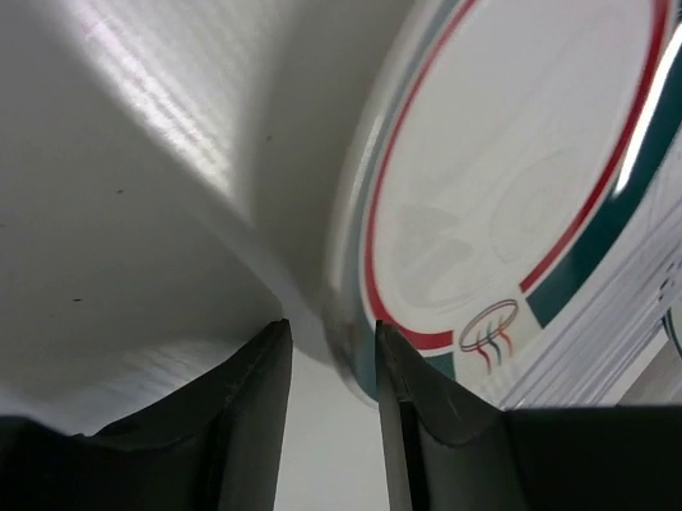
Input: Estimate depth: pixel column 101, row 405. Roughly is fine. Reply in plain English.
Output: Along the camera's viewing axis, pixel column 101, row 405 is 12 cm out.
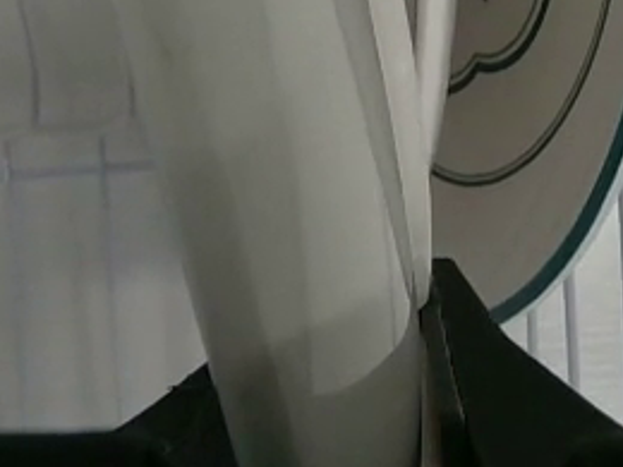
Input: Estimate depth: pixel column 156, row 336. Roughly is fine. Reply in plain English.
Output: Along the camera's viewing axis, pixel column 156, row 336 is 35 cm out.
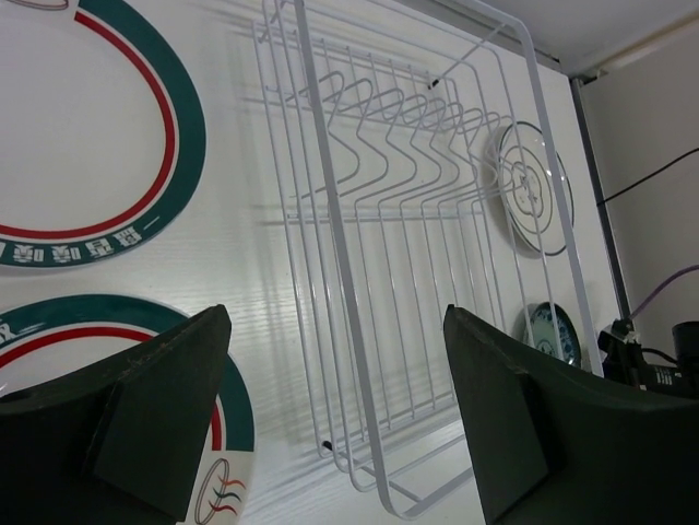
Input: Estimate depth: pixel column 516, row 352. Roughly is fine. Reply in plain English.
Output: Along the camera's viewing axis, pixel column 516, row 352 is 10 cm out.
